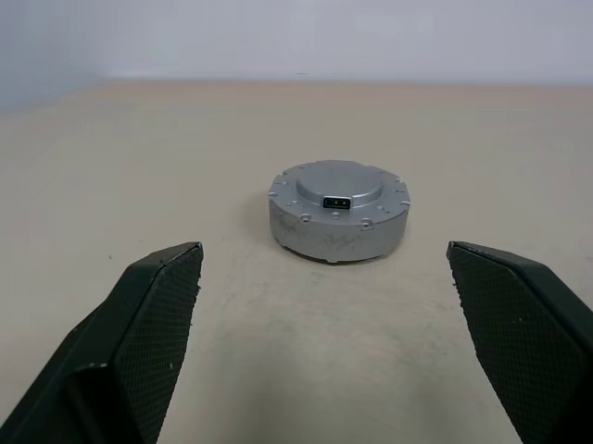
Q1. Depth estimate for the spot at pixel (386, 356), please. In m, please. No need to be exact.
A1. Close to 0.16m.

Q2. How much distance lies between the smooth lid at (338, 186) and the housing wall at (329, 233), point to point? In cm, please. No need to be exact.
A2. It comes to 3cm.

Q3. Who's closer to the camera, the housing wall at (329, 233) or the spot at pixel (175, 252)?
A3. That would be the spot at pixel (175, 252).

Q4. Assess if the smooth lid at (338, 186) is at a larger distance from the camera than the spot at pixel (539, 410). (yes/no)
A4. yes

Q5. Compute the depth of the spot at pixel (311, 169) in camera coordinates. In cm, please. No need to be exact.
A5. Depth: 24cm.

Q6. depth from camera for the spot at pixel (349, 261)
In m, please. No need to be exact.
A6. Roughly 0.22m from the viewpoint.

